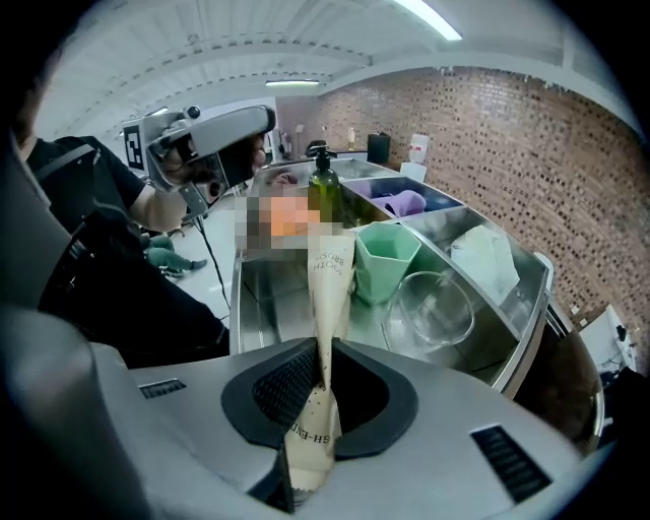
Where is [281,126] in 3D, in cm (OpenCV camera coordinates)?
(-195.1, -700.5, 645.2)

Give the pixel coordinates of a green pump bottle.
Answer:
(323, 187)

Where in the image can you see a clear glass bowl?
(435, 309)

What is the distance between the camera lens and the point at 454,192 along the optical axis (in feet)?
7.514

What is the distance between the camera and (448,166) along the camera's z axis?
85.52 inches

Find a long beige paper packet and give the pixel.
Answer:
[332,274]

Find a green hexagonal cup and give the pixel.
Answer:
[392,260]

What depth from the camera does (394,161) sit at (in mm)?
3279

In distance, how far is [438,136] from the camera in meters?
2.051

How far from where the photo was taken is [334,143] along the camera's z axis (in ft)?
16.783

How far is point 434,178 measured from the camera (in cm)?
255.6

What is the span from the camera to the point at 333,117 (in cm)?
445.3

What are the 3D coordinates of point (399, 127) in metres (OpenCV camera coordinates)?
(1.903, -3.091, 2.673)

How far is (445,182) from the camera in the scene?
2375 millimetres
